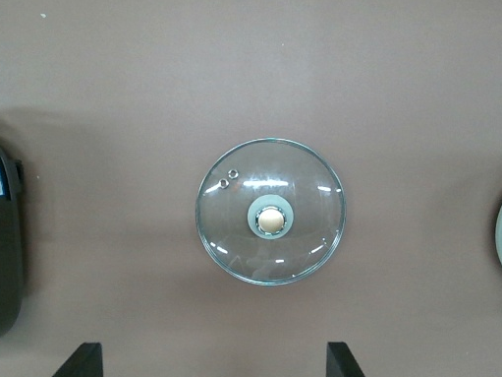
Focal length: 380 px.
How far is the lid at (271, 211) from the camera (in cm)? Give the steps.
True size ~ 23.7 cm
Edges: (196, 211), (345, 211)
Size in pixels = 345 - 196 = 149 px
Distance = focal length * true size / size in pixels = 380 * 23.7 / 149 = 60.4 cm
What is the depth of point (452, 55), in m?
0.560
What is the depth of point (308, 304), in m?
0.639
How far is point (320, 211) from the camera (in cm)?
60.9
